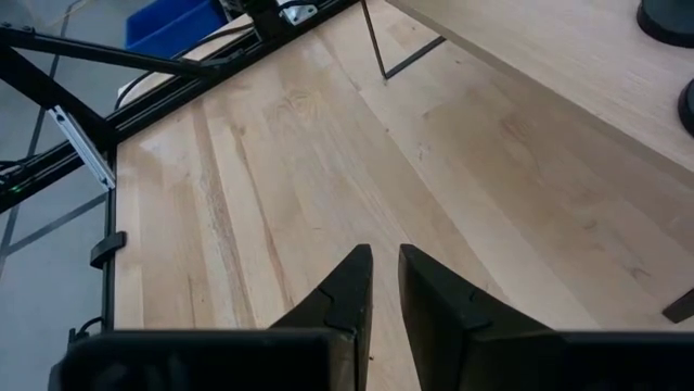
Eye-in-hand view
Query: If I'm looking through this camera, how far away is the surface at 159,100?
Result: From where the picture was taken, the surface at 159,100 is about 649 mm away.
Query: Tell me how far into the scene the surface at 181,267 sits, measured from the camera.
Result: From the lens, the surface at 181,267 is about 447 mm away.
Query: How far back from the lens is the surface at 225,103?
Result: The surface at 225,103 appears at a camera distance of 600 mm.
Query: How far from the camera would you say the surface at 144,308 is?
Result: By my estimate, the surface at 144,308 is 434 mm from the camera.
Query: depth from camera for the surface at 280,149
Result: The camera is separated from the surface at 280,149 by 498 mm.
